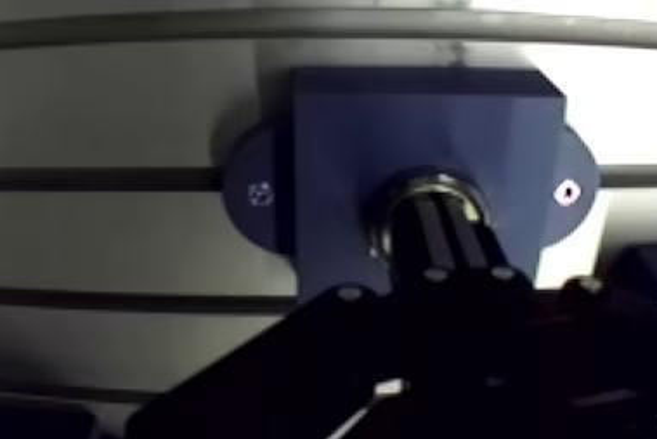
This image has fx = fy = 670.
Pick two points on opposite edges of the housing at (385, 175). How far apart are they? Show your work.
Actual size: about 11.5 cm
Endpoints: (222, 191), (592, 155)
Size in pixels = sqrt((592 - 222)^2 + (191 - 155)^2) = 372 px
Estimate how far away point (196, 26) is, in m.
0.193
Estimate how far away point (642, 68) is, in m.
0.193
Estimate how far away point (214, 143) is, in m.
0.203
